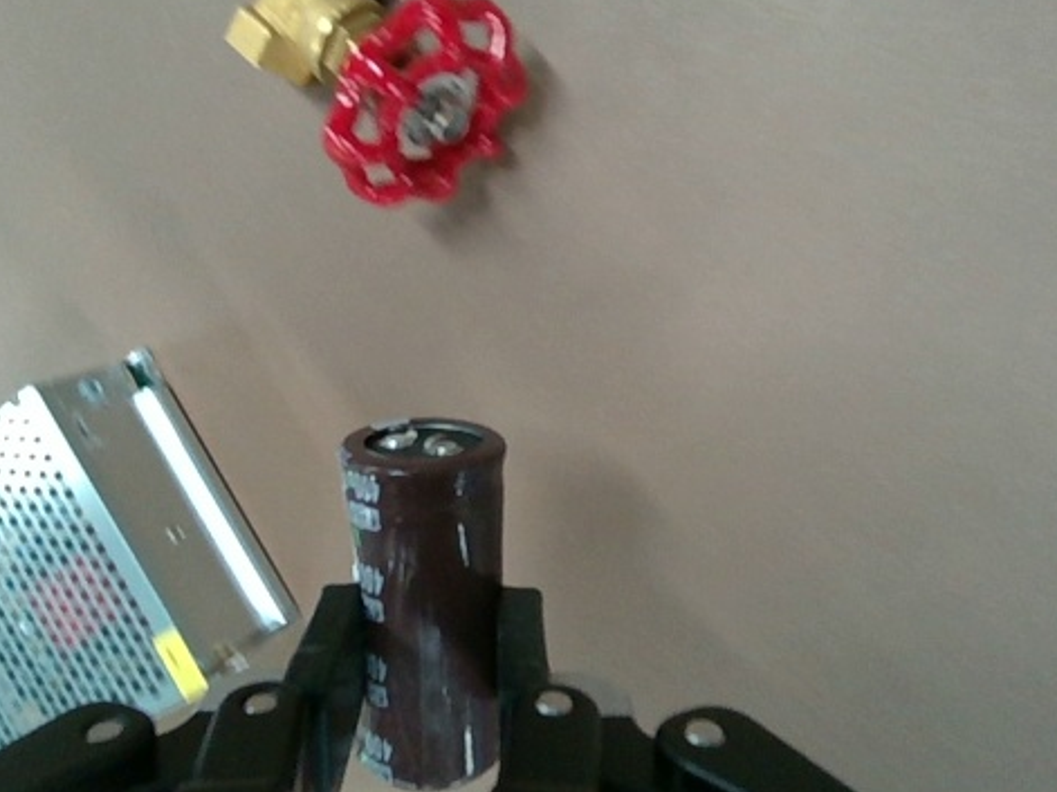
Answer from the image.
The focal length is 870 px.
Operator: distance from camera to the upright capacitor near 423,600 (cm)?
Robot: 15.0 cm.
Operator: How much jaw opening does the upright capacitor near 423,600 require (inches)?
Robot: 1.0 in.
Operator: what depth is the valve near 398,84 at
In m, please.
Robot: 0.177 m.
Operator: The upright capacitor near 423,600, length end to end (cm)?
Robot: 6.6 cm.
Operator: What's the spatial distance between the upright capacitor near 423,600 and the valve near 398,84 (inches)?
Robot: 4.0 in.
